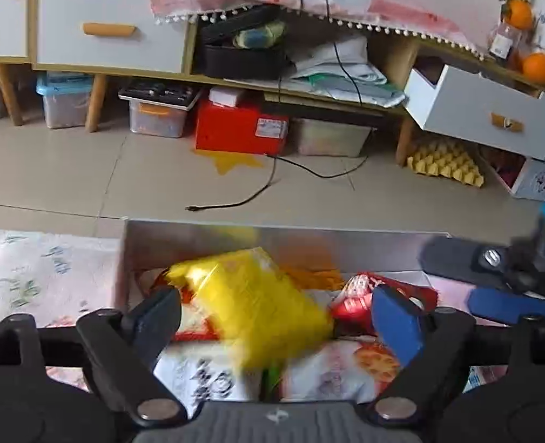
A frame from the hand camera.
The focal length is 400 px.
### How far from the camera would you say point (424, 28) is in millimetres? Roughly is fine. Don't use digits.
eight hundred sixty-four millimetres

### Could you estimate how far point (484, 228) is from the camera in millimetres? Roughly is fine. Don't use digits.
one thousand nineteen millimetres

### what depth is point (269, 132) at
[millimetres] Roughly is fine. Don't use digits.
nine hundred ninety-three millimetres

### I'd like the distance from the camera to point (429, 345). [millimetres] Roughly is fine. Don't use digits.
eighty-two millimetres

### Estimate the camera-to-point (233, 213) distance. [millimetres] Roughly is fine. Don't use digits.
eight hundred fifty millimetres

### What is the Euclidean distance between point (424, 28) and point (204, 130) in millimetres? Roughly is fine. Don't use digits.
six hundred seven millimetres

